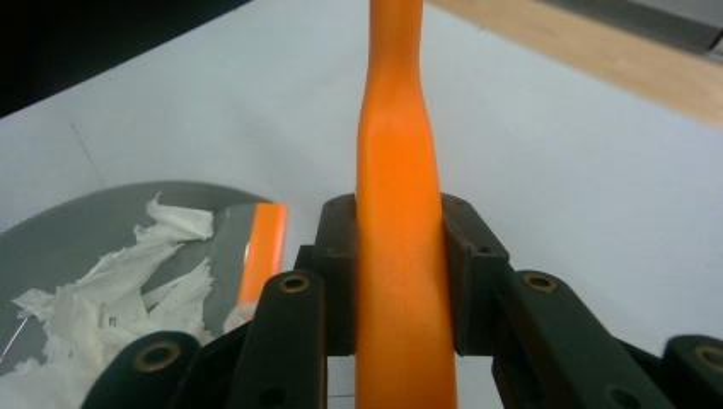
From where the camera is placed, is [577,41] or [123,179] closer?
[123,179]

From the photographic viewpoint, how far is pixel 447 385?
0.251 ft

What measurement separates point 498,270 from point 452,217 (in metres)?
0.020

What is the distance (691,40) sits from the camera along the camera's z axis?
127.4cm

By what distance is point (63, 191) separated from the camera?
0.238m

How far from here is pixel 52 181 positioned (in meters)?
0.244

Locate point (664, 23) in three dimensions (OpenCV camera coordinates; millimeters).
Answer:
(1065, -636, 1293)

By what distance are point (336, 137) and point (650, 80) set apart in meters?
0.243

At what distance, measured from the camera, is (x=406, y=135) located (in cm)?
10.5

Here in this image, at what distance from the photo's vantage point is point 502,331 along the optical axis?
7.4 cm

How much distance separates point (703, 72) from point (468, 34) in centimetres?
17.8

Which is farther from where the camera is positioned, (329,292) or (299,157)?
(299,157)

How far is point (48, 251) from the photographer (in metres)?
0.196

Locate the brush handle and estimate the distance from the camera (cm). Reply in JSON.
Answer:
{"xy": [398, 171], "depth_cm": 9.7}

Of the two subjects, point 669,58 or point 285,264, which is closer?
point 285,264

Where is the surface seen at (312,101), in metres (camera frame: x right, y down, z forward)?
(-0.034, -0.074, 0.266)

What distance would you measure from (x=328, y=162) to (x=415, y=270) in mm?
155

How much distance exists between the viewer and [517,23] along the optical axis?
1.100 feet
